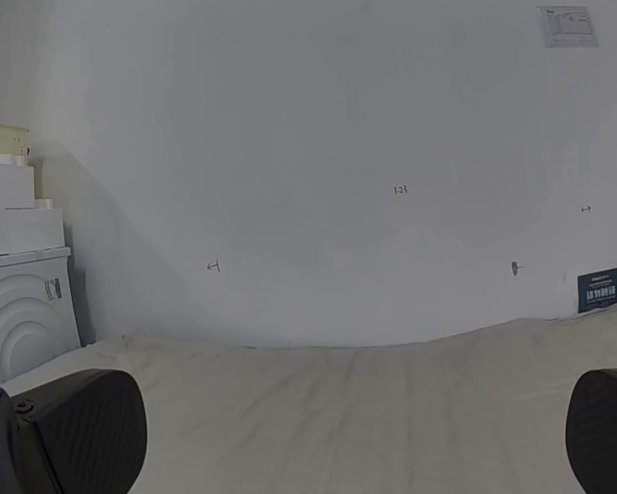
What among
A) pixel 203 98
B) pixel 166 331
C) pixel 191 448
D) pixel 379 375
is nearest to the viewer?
pixel 191 448

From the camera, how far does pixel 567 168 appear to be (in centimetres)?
99.3

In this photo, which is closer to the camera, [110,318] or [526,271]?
[526,271]

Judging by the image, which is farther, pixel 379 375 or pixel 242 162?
pixel 242 162

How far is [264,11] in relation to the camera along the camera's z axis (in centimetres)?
115.5

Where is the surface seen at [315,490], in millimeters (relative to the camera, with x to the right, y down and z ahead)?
(0, 365, 499)

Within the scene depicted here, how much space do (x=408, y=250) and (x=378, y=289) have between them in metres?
0.153

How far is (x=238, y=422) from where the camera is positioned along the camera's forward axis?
0.721 meters

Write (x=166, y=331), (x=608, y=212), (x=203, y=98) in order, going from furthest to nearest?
(x=166, y=331)
(x=203, y=98)
(x=608, y=212)

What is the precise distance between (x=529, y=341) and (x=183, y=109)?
133.2cm

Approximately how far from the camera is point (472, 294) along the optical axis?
43.45 inches

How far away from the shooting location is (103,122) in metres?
1.348

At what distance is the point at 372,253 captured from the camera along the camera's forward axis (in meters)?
1.158

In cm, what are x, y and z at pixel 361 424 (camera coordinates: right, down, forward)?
(9.0, 34.1, 67.3)

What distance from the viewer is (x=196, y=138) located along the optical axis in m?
1.255

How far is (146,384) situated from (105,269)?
2.234 ft

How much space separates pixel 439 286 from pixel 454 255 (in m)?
0.108

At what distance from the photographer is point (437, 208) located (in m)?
1.102

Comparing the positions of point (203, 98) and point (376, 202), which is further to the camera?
point (203, 98)

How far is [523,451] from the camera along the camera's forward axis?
0.483 metres

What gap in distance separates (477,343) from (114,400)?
104.8cm

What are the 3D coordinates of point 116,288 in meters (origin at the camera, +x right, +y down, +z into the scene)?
(-0.762, 0.183, 1.397)

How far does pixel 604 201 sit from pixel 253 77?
1257 millimetres
